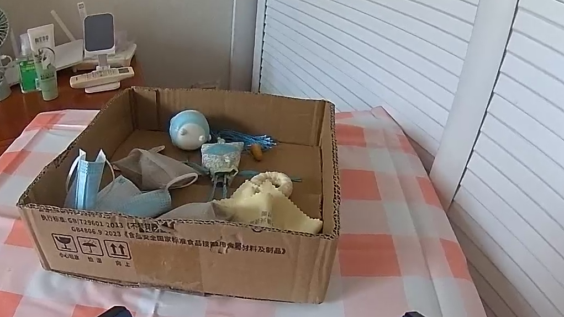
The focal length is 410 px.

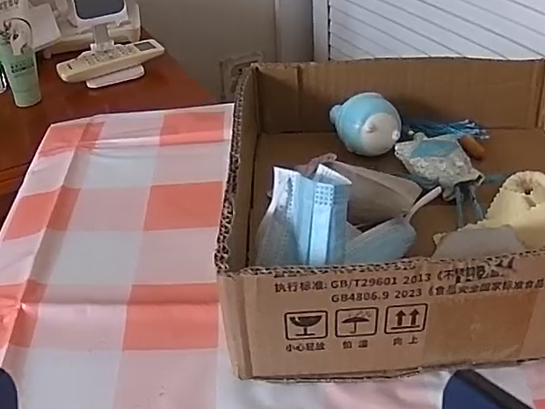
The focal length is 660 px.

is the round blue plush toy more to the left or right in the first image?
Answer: left
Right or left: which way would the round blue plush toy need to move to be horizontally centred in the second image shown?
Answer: left
